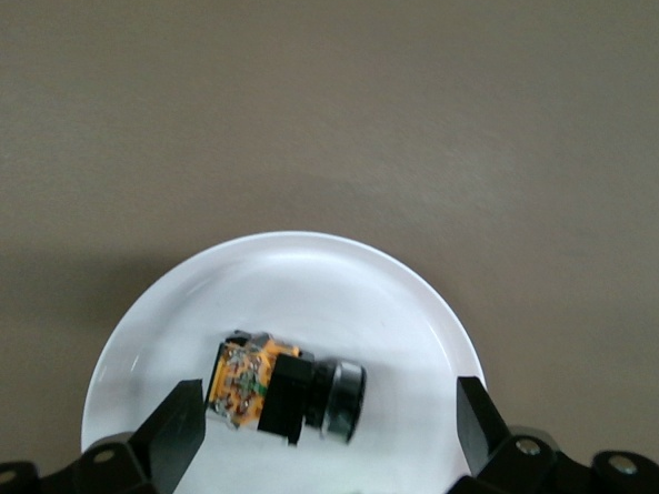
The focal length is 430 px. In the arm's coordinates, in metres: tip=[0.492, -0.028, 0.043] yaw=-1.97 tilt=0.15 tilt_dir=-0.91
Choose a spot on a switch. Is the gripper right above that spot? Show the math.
Switch: pixel (282, 385)
Going straight down, the gripper lands at: (328, 360)
Error right in the image ≈ -0.020 m
Error up in the image ≈ -0.006 m
Image right, in the arm's axes = (cos(yaw), sin(yaw)) = (cos(-1.97), sin(-1.97)) = (-0.389, -0.921)
Image up, in the arm's axes = (-sin(yaw), cos(yaw)) = (0.921, -0.389)
Move = error right · image right + error up · image up = -0.020 · (-0.389, -0.921) + (-0.006) · (0.921, -0.389) = (0.002, 0.021) m
New position = tip + move = (0.492, -0.028) + (0.002, 0.021) = (0.494, -0.007) m
Length of the move = √(0.002² + 0.021²) = 0.021 m
Lined up (within 0.02 m)? 0.021 ≥ 0.02, so no
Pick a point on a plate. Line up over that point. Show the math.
Plate: pixel (332, 284)
Going straight down, the gripper lands at: (328, 360)
Error right in the image ≈ 0.003 m
Error up in the image ≈ 0.034 m
Image right, in the arm's axes = (cos(yaw), sin(yaw)) = (cos(-1.97), sin(-1.97)) = (-0.389, -0.921)
Image up, in the arm's axes = (-sin(yaw), cos(yaw)) = (0.921, -0.389)
Move = error right · image right + error up · image up = 0.003 · (-0.389, -0.921) + 0.034 · (0.921, -0.389) = (0.030, -0.016) m
New position = tip + move = (0.492, -0.028) + (0.030, -0.016) = (0.522, -0.044) m
Length of the move = √(0.030² + (-0.016)²) = 0.034 m
Already lined up (within 0.02 m)? 0.034 ≥ 0.02, so no
